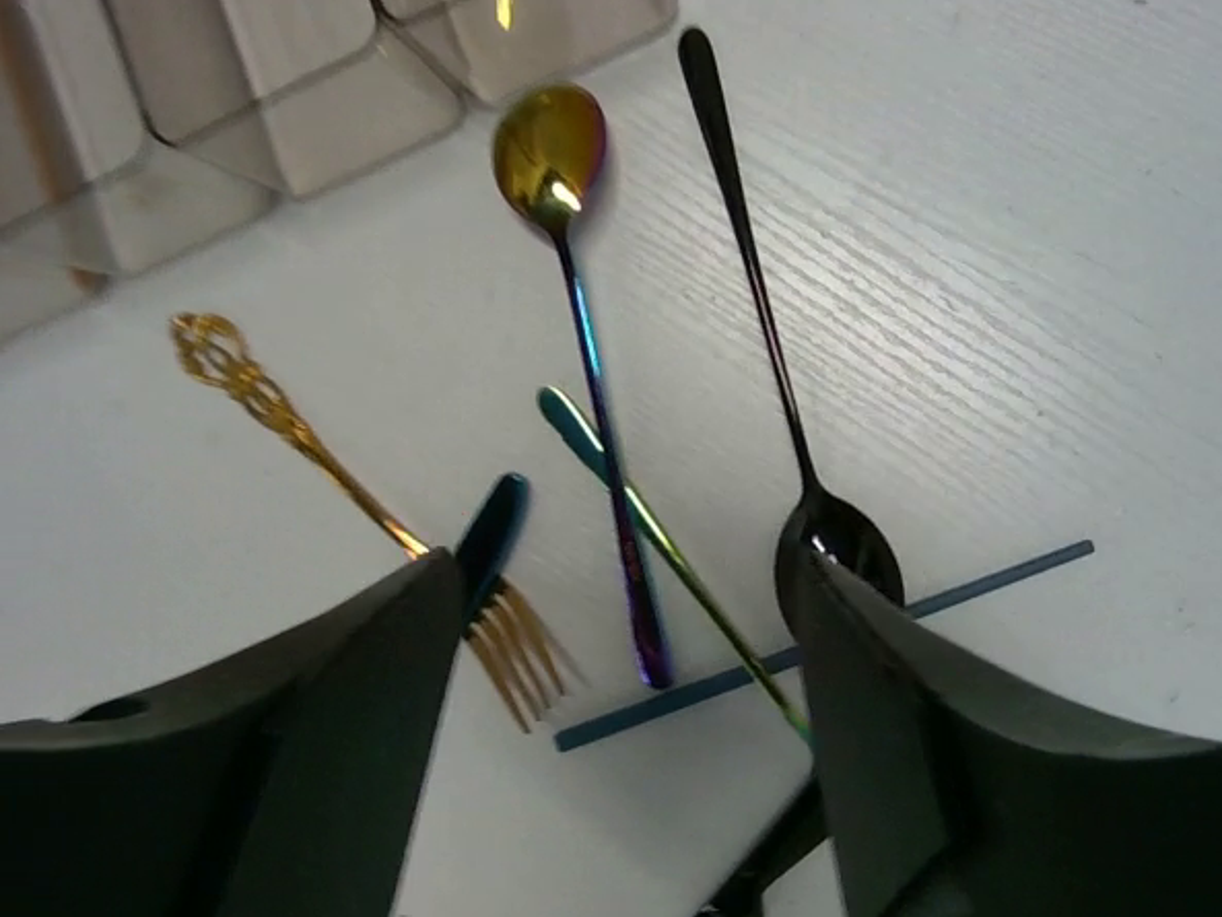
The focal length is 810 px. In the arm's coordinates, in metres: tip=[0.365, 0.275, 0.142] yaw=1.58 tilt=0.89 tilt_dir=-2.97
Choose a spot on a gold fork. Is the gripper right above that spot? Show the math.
Gold fork: at (505, 631)
Going straight down, the gripper lands at: (712, 524)
Error right in the picture ~ -0.073 m
Error up in the picture ~ -0.040 m
Picture right, in the arm's axes = (cos(yaw), sin(yaw)) = (cos(1.58), sin(1.58)) = (-0.009, 1.000)
Picture up, in the arm's axes = (-sin(yaw), cos(yaw)) = (-1.000, -0.009)
Move = error right * picture right + error up * picture up = -0.073 * (-0.009, 1.000) + (-0.040) * (-1.000, -0.009) = (0.041, -0.073) m
New position = tip + move = (0.365, 0.275) + (0.041, -0.073) = (0.406, 0.202) m
Length of the move = sqrt(0.041**2 + (-0.073)**2) = 0.084 m
Lined up (within 0.02 m)? 0.084 >= 0.02, so no
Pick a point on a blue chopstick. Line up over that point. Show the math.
Blue chopstick: at (569, 738)
Going straight down, the gripper lands at: (712, 524)
Error right in the picture ~ -0.051 m
Error up in the picture ~ -0.078 m
Picture right, in the arm's axes = (cos(yaw), sin(yaw)) = (cos(1.58), sin(1.58)) = (-0.009, 1.000)
Picture up, in the arm's axes = (-sin(yaw), cos(yaw)) = (-1.000, -0.009)
Move = error right * picture right + error up * picture up = -0.051 * (-0.009, 1.000) + (-0.078) * (-1.000, -0.009) = (0.078, -0.050) m
New position = tip + move = (0.365, 0.275) + (0.078, -0.050) = (0.443, 0.225) m
Length of the move = sqrt(0.078**2 + (-0.050)**2) = 0.093 m
Lined up before the move (within 0.02 m)? 0.093 >= 0.02, so no
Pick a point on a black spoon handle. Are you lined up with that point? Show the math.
Black spoon handle: at (697, 62)
Going straight down, the gripper lands at: (712, 524)
Error right in the picture ~ -0.006 m
Error up in the picture ~ 0.151 m
Picture right, in the arm's axes = (cos(yaw), sin(yaw)) = (cos(1.58), sin(1.58)) = (-0.009, 1.000)
Picture up, in the arm's axes = (-sin(yaw), cos(yaw)) = (-1.000, -0.009)
Move = error right * picture right + error up * picture up = -0.006 * (-0.009, 1.000) + 0.151 * (-1.000, -0.009) = (-0.151, -0.007) m
New position = tip + move = (0.365, 0.275) + (-0.151, -0.007) = (0.214, 0.268) m
Length of the move = sqrt((-0.151)**2 + (-0.007)**2) = 0.151 m
Lined up (within 0.02 m)? 0.151 >= 0.02, so no
